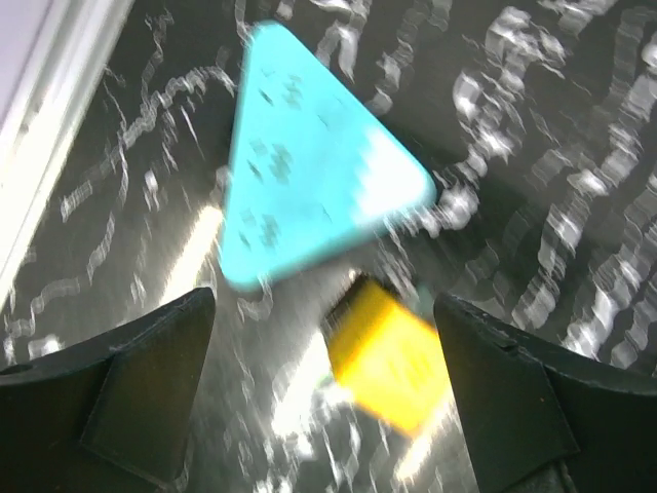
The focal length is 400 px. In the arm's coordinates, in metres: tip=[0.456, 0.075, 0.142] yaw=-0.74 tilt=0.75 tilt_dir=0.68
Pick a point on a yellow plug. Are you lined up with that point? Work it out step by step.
Yellow plug: pixel (386, 358)
Spot straight below the gripper: (305, 262)
Gap right in the picture ~ 0.046 m
Gap up in the picture ~ -0.053 m
Picture right, in the arm's axes = (cos(yaw), sin(yaw)) = (cos(-0.74), sin(-0.74)) = (0.738, -0.674)
Picture up, in the arm's axes = (-sin(yaw), cos(yaw)) = (0.674, 0.738)
Move = gap right * picture right + gap up * picture up = 0.046 * (0.738, -0.674) + (-0.053) * (0.674, 0.738) = (-0.002, -0.070) m
New position = tip + move = (0.456, 0.075) + (-0.002, -0.070) = (0.454, 0.005) m
Length of the move = sqrt((-0.002)**2 + (-0.070)**2) = 0.070 m
Lined up (within 0.02 m)? 0.070 >= 0.02, so no
